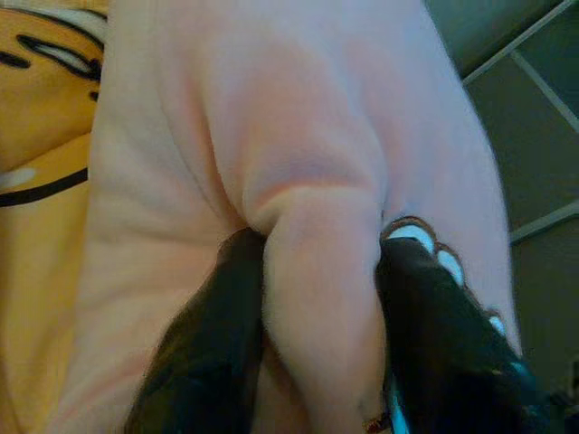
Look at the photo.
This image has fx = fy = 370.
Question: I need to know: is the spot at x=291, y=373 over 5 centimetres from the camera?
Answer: Yes.

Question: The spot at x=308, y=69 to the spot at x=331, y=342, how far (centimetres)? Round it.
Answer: Around 6 centimetres.

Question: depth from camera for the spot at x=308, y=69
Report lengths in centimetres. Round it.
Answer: Around 9 centimetres.

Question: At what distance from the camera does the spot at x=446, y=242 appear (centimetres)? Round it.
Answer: Around 12 centimetres.

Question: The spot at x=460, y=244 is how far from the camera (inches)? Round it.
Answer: Around 5 inches.

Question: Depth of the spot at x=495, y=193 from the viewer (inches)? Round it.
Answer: Around 6 inches.

